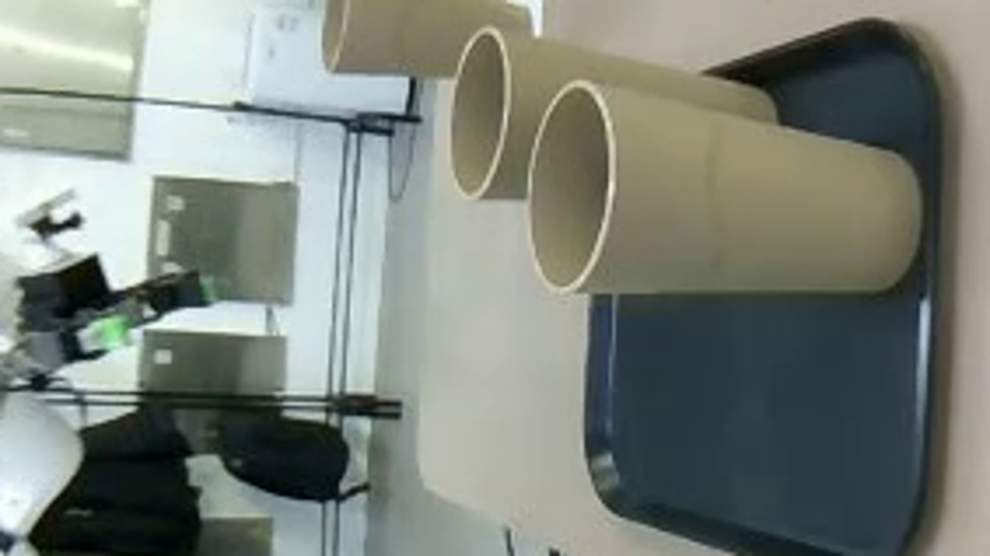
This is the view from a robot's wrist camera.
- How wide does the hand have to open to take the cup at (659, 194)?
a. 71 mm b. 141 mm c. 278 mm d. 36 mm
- a
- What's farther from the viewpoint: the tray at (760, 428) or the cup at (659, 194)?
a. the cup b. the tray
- b
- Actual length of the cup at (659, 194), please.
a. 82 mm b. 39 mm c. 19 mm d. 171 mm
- d
